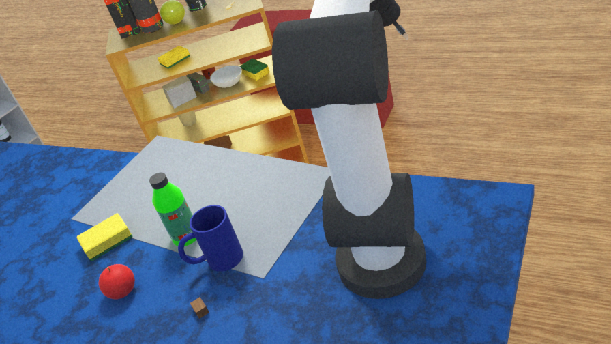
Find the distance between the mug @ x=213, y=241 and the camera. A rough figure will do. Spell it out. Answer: Forty-one inches
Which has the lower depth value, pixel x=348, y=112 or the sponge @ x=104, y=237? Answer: Pixel x=348, y=112
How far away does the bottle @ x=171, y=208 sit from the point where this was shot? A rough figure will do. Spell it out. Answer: Forty-three inches
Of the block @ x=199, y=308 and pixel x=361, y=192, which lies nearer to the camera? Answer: Pixel x=361, y=192
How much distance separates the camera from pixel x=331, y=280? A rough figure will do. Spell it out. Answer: Forty inches
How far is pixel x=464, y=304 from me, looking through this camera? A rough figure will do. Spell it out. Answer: Thirty-seven inches
